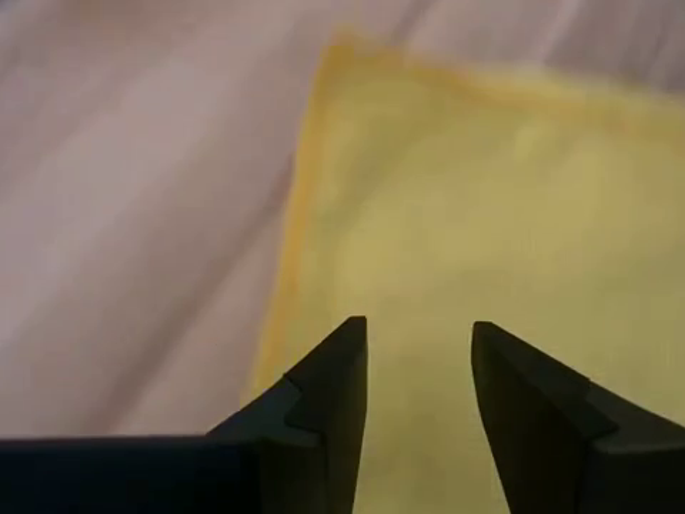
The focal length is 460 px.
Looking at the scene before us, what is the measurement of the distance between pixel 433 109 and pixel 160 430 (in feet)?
0.46

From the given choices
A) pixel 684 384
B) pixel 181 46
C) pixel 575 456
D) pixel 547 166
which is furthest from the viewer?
pixel 181 46

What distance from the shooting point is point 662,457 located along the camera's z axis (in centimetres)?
4.4

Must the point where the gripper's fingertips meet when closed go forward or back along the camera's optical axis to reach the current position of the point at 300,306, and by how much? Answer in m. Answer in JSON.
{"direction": "forward", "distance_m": 0.037}

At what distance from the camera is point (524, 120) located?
0.550ft

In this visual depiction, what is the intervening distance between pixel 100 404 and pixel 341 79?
0.13m

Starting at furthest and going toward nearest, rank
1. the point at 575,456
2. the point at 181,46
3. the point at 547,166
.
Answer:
the point at 181,46 → the point at 547,166 → the point at 575,456

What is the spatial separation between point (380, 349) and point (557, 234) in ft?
0.24

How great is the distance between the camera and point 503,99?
6.74 inches

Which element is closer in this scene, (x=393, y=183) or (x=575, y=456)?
(x=575, y=456)

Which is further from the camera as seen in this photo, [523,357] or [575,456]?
[523,357]

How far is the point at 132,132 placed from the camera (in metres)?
0.17

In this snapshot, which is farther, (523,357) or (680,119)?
(680,119)

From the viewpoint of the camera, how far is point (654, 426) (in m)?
0.06

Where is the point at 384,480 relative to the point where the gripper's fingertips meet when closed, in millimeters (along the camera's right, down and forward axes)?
(-8, 43, 19)

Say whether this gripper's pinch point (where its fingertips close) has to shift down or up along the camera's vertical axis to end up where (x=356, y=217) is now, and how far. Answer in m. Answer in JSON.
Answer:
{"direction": "up", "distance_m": 0.032}

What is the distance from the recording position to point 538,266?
0.486 ft

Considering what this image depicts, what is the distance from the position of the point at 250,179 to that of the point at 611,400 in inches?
5.04

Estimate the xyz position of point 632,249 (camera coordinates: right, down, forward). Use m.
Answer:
(0.099, -0.003, 0.149)

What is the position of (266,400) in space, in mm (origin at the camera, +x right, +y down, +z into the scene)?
(-11, 20, 67)

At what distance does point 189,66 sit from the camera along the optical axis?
7.01 inches

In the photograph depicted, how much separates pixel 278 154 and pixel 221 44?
5.5cm

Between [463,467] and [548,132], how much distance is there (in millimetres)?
120

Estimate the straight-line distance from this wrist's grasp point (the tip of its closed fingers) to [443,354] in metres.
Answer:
0.04

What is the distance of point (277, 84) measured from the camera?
17.5cm

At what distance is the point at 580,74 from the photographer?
175 millimetres

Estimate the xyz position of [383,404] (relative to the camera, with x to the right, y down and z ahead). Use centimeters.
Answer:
(1.2, 4.3, 13.4)
